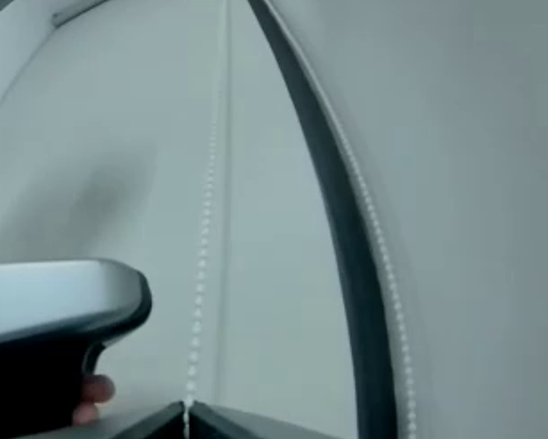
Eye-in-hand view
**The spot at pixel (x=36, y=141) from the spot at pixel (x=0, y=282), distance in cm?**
I get 46.5 cm.

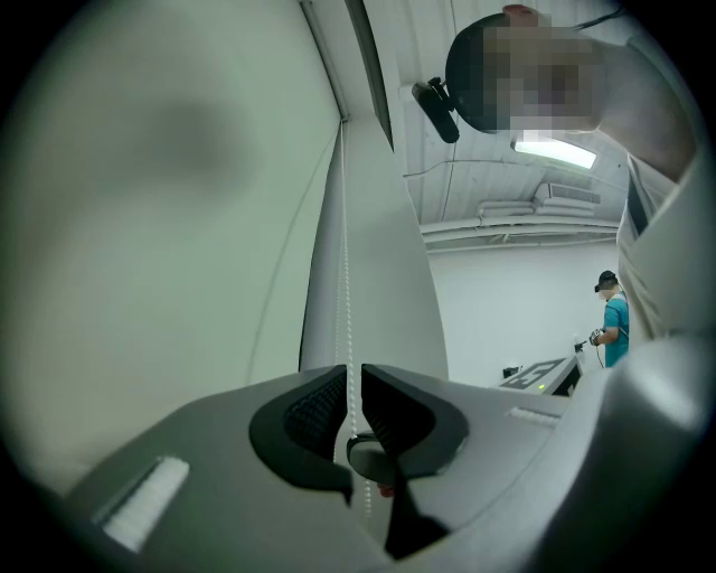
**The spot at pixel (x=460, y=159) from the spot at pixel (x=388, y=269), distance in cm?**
I get 181.0 cm.

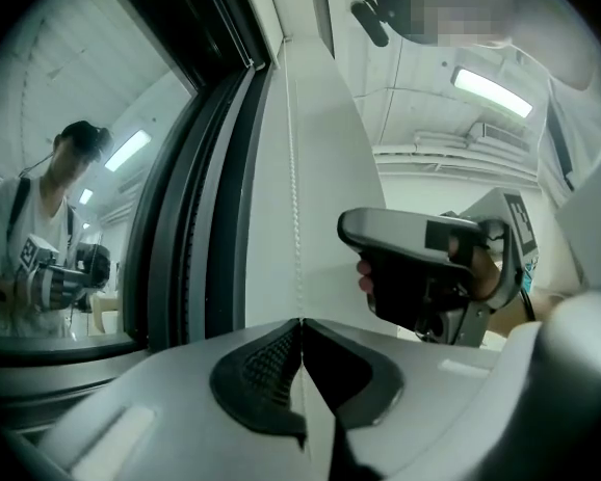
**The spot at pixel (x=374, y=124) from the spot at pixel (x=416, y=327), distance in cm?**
I get 218.1 cm.

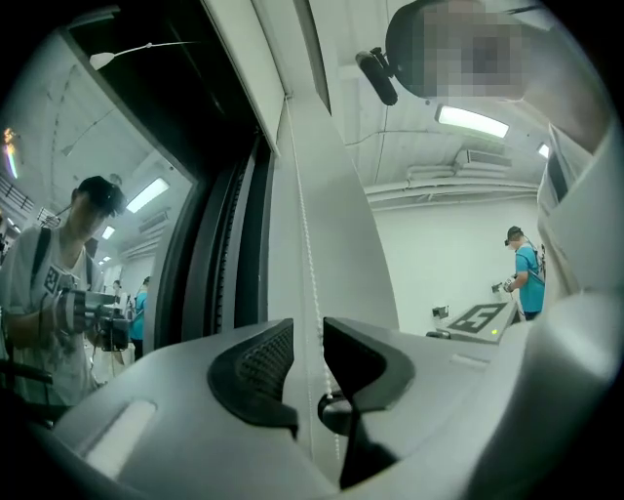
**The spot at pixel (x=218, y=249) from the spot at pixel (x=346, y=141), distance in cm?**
I get 179.0 cm.

